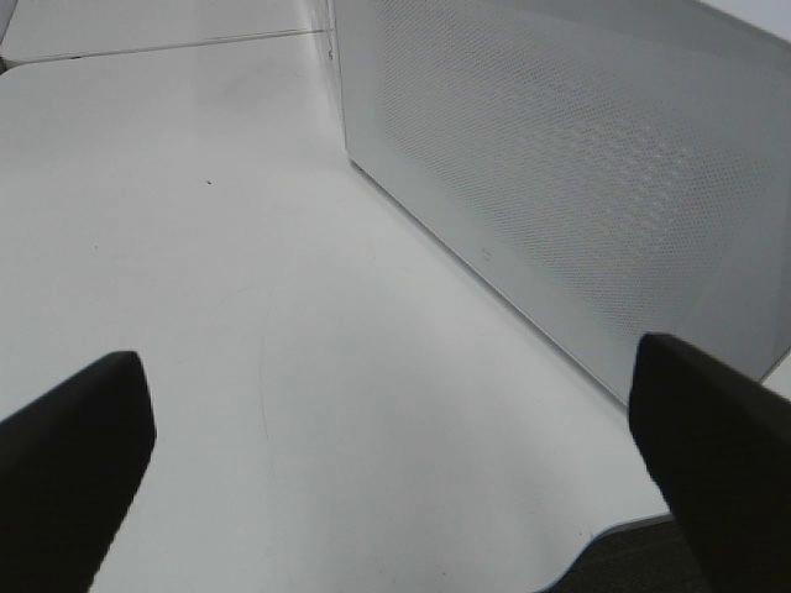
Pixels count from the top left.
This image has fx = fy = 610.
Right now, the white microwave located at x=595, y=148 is 0.223 m from the gripper tips.
